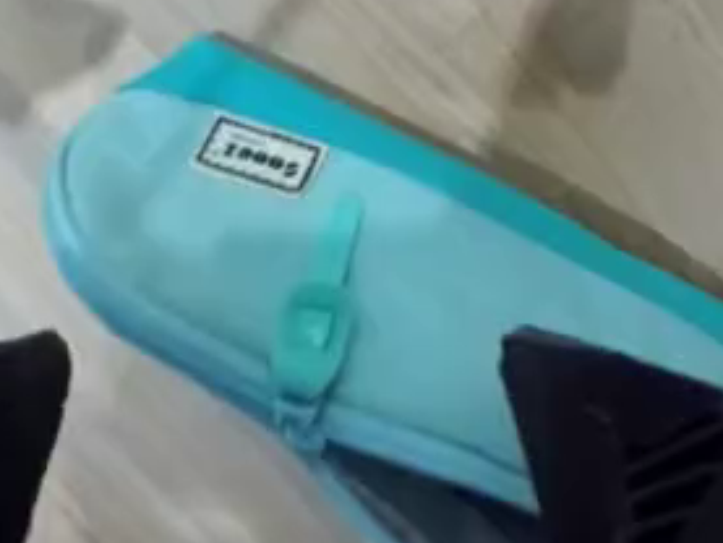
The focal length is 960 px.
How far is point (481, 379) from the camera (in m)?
0.23
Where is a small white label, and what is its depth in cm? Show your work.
Pixel: (251, 155)
Endpoints: (207, 140), (315, 173)
Apparent size = √((315 - 207)² + (173 - 140)²) = 113 px
Actual size ≈ 3.3 cm
Depth = focal length · actual size / apparent size = 960 · 3.3 / 113 = 28.0 cm
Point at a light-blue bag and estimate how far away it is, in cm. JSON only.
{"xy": [322, 264], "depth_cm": 24.8}
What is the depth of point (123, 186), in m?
0.26
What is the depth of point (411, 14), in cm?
28.9
